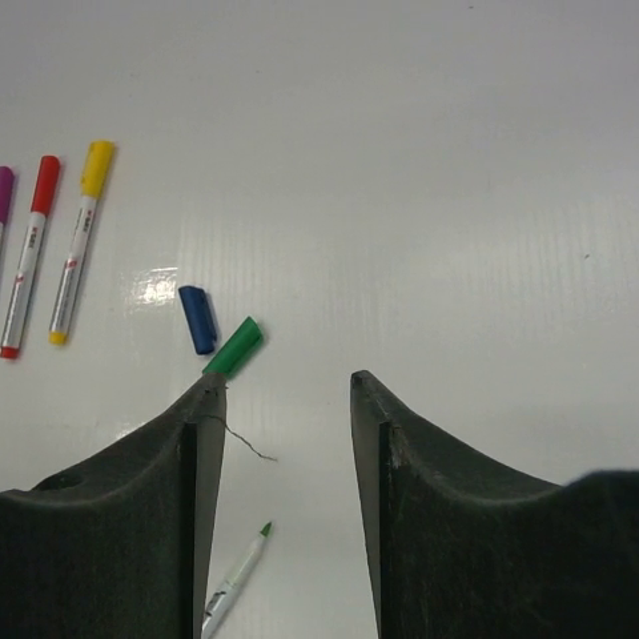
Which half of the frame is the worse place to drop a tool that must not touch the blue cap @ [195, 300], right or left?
Left

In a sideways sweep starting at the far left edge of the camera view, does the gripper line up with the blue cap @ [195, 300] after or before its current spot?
Before

